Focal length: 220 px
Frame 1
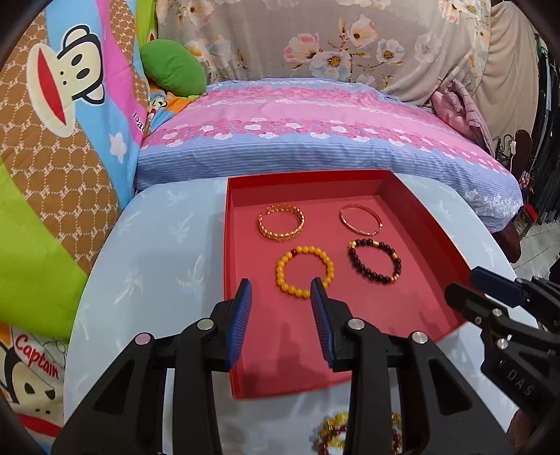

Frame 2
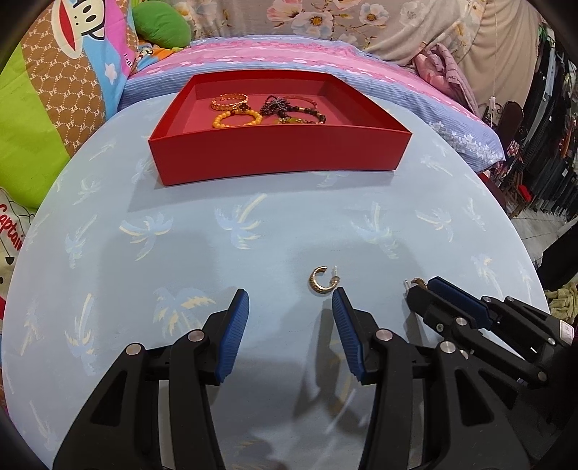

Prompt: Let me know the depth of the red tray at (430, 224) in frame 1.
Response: 218 mm

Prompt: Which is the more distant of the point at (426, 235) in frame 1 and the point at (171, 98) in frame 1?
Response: the point at (171, 98) in frame 1

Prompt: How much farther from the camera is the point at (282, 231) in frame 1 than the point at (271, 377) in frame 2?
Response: 161 mm

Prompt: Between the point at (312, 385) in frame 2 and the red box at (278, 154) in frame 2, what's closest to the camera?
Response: the point at (312, 385) in frame 2

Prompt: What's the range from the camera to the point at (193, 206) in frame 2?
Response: 166 mm

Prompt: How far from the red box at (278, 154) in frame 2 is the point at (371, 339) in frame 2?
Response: 154 mm

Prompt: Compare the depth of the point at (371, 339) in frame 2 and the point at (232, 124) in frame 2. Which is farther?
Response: the point at (232, 124) in frame 2

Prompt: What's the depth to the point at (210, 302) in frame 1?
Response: 197 mm

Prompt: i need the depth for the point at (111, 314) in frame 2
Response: 106 mm

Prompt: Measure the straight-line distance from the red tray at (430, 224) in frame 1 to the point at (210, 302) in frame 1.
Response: 267 mm

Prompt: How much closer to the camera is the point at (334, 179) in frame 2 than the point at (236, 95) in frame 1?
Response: 496 mm

